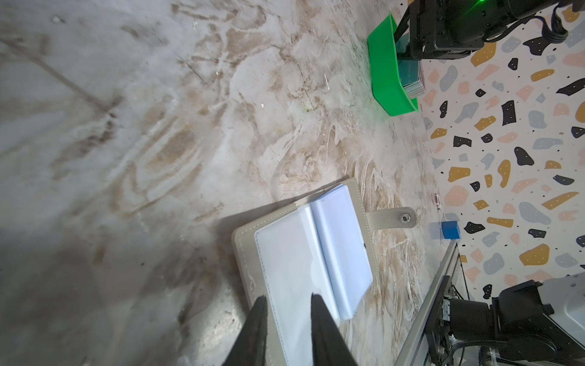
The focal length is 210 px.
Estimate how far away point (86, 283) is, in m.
0.08
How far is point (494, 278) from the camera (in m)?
0.57
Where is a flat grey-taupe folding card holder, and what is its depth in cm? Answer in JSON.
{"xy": [245, 253], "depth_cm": 11.4}
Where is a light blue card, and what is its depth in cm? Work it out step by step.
Position in the image: (343, 241)
Edge pixels: (328, 192), (358, 304)
Apparent size = sqrt((358 - 328)**2 + (304 - 192)**2) = 116 px
True size ~ 9.5 cm
Depth = focal length * true size / apparent size = 210 * 9.5 / 116 = 17.2 cm
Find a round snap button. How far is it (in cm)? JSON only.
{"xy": [404, 218], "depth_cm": 21.2}
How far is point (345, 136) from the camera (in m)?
0.24
